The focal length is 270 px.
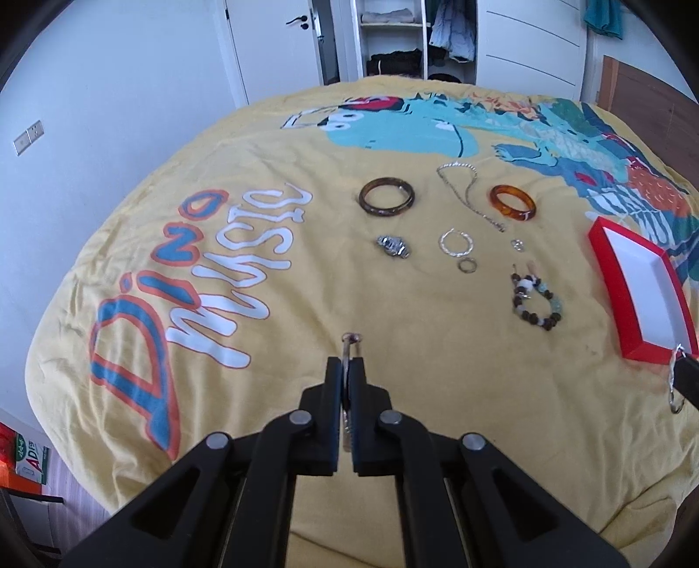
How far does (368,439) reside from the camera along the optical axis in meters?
0.072

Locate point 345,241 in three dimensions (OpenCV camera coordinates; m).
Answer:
(0.000, -0.058, 0.294)

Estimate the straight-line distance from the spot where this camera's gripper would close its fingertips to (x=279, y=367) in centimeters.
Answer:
9.6

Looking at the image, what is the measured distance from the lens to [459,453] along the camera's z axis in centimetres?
6.2

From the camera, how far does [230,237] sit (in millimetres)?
311

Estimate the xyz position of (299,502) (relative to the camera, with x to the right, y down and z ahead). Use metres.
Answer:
(-0.032, 0.143, 0.142)

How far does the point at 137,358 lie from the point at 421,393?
0.277 m

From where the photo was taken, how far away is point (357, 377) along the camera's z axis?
100 mm

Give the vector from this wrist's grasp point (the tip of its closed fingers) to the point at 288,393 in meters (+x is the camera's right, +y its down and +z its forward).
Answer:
(-0.044, 0.041, 0.062)

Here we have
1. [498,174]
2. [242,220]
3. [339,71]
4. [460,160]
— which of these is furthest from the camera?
[339,71]

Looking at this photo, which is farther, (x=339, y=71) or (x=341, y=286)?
(x=339, y=71)

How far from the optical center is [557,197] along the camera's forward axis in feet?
1.050

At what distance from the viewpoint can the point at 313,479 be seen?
0.153m

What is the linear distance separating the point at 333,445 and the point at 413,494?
1.15 inches

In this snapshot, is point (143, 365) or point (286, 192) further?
point (286, 192)

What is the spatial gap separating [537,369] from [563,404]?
0.143 ft

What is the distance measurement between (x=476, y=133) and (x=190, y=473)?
2.221ft

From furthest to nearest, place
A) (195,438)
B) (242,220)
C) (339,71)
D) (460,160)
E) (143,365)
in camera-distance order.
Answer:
(339,71) → (460,160) → (242,220) → (143,365) → (195,438)

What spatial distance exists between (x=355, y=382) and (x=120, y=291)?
37.7cm

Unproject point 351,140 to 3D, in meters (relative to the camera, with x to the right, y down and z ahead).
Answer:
(0.012, -0.301, 0.464)

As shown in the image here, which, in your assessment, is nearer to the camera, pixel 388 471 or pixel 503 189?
pixel 388 471

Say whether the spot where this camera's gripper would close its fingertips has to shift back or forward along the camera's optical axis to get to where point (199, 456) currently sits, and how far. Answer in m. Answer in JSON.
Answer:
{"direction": "back", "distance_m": 0.076}

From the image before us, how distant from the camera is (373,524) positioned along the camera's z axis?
0.421ft

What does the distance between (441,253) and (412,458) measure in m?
0.249

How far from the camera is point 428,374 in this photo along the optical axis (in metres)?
0.196

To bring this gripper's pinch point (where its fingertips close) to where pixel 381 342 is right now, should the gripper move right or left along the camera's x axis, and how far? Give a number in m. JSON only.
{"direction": "right", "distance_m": 0.029}

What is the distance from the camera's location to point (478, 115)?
561 millimetres
